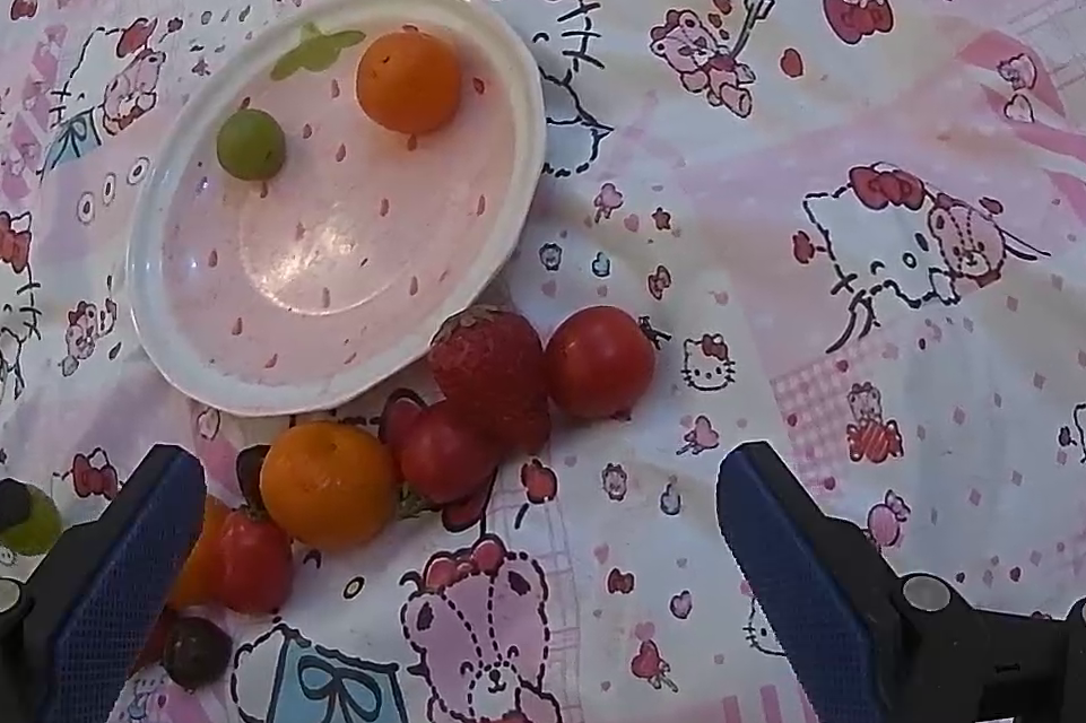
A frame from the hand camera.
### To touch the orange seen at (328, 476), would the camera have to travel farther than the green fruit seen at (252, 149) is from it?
no

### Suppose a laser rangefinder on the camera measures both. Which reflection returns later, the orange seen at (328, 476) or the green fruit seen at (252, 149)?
the green fruit

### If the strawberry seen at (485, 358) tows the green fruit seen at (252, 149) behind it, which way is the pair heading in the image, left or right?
right

